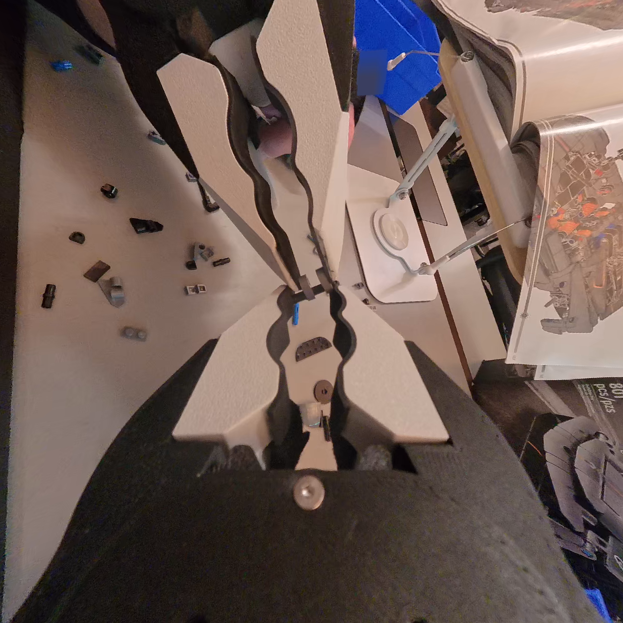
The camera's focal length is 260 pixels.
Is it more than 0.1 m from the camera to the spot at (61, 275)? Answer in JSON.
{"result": true}
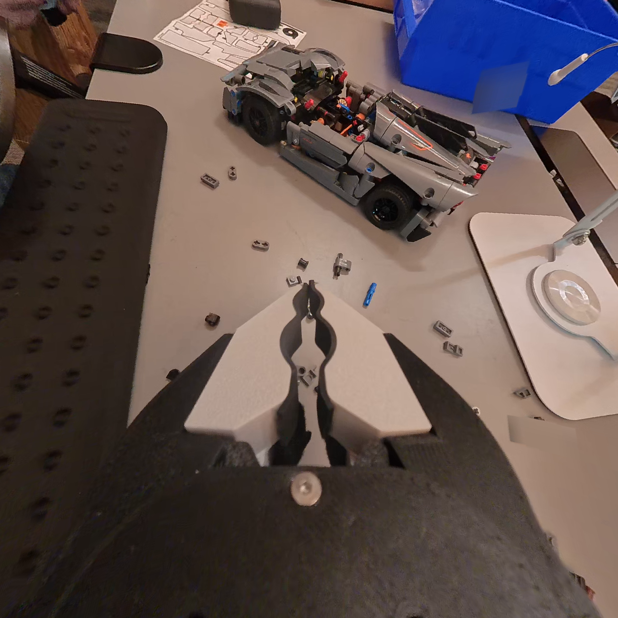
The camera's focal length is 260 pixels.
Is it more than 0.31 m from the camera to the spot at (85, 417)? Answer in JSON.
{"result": false}
